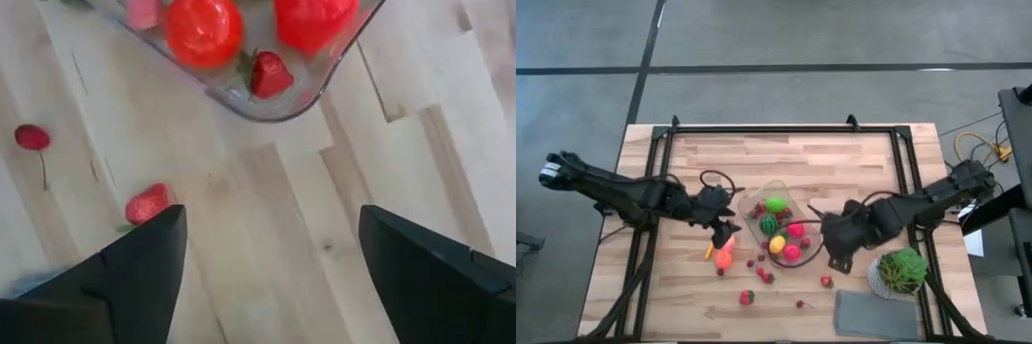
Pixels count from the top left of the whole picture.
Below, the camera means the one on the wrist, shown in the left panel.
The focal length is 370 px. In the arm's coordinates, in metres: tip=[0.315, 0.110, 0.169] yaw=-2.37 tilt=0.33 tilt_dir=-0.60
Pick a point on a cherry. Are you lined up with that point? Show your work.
Cherry: at (33, 135)
Going straight down, the gripper lands at: (277, 172)
Gap right in the picture ≈ -0.184 m
Gap up in the picture ≈ 0.028 m
Picture right, in the arm's axes = (cos(yaw), sin(yaw)) = (cos(-2.37), sin(-2.37)) = (-0.717, -0.697)
Picture up, in the arm's axes = (-sin(yaw), cos(yaw)) = (0.697, -0.717)
Move = gap right · picture right + gap up · picture up = -0.184 · (-0.717, -0.697) + 0.028 · (0.697, -0.717) = (0.151, 0.108) m
Goal = tip + move = (0.315, 0.110) + (0.151, 0.108) = (0.466, 0.218) m
Distance to move = √(0.151² + 0.108²) = 0.186 m
Lined up (within 0.02 m)? 0.186 ≥ 0.02, so no
